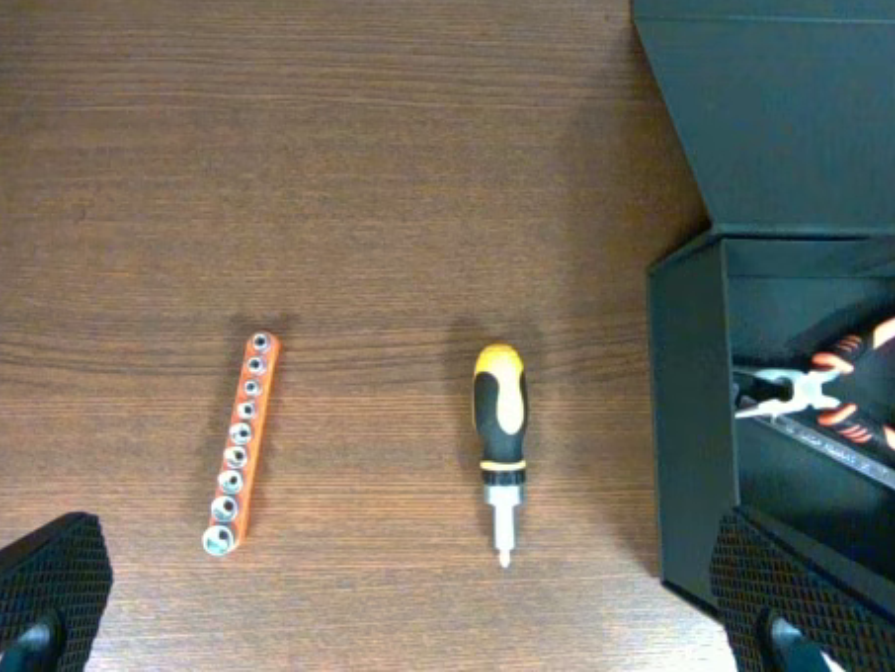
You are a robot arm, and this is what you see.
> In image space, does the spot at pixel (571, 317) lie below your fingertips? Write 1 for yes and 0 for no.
0
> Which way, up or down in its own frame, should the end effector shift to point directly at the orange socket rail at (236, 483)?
down
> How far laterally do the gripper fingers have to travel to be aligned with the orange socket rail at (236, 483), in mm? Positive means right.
-97
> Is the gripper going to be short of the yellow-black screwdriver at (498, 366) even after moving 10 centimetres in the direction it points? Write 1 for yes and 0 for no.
1
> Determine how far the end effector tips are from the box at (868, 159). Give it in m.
0.360
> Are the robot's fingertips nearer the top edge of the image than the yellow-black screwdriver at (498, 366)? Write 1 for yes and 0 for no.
0
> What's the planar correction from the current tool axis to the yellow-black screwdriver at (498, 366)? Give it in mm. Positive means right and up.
[45, -103]
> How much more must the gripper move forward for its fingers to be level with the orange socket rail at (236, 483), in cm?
20.1
